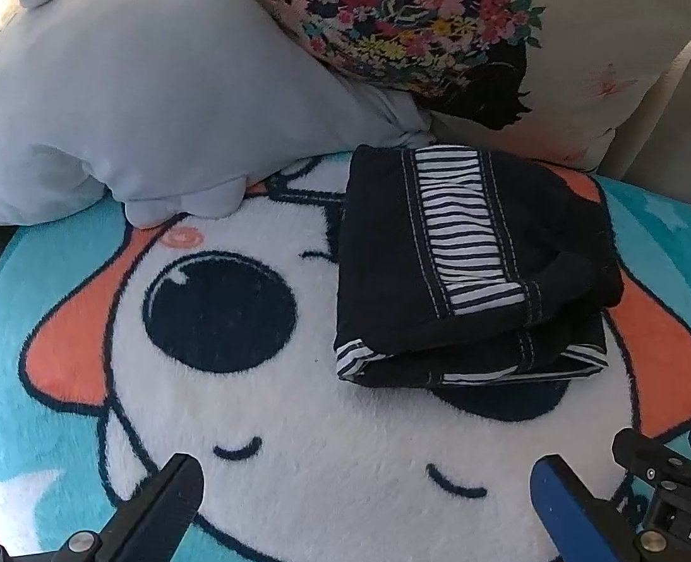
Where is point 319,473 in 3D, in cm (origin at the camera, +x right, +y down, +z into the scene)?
(-1.4, 9.2, 17.1)

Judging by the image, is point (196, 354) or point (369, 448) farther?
point (196, 354)

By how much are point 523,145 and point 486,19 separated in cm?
13.8

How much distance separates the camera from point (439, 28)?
19.8 cm

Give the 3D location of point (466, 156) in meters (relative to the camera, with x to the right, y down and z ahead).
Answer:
(0.070, -0.076, 0.215)

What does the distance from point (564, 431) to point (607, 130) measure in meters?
0.252

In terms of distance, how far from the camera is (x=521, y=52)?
19.8 centimetres

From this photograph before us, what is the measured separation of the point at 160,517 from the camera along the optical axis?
7.4 centimetres

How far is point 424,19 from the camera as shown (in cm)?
19.5

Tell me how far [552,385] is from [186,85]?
29.5cm

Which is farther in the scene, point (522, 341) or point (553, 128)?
point (553, 128)

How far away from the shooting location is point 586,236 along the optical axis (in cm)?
19.5

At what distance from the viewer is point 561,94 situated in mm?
223

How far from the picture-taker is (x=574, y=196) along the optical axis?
0.205m

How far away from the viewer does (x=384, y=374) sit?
18.3cm

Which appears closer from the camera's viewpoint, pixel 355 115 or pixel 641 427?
pixel 641 427

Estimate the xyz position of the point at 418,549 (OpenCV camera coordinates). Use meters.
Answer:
(0.033, 0.124, 0.147)

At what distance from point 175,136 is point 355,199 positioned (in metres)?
0.136

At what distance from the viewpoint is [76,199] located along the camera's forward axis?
11.06 inches

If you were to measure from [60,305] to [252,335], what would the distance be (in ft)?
0.540

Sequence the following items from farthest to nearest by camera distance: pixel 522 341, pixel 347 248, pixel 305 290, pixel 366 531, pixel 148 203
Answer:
pixel 148 203 > pixel 305 290 > pixel 347 248 > pixel 522 341 > pixel 366 531

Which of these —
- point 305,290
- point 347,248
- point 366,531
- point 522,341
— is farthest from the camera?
point 305,290

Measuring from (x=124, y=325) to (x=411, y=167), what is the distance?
0.674 ft
